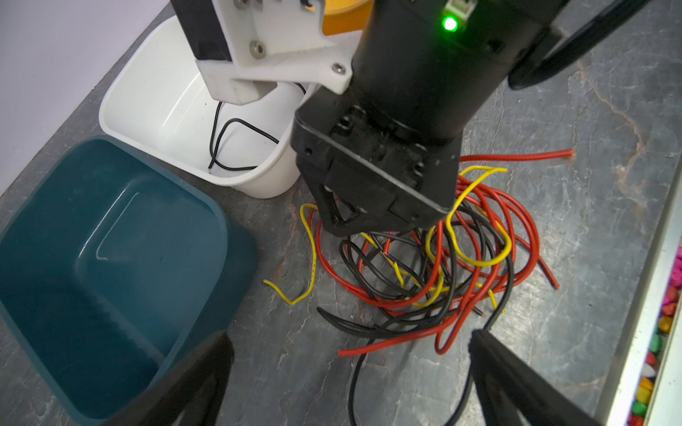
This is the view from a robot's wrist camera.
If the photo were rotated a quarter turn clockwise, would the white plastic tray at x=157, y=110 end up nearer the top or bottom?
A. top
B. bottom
A.

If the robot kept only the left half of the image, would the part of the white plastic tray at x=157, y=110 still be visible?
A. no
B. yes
B.

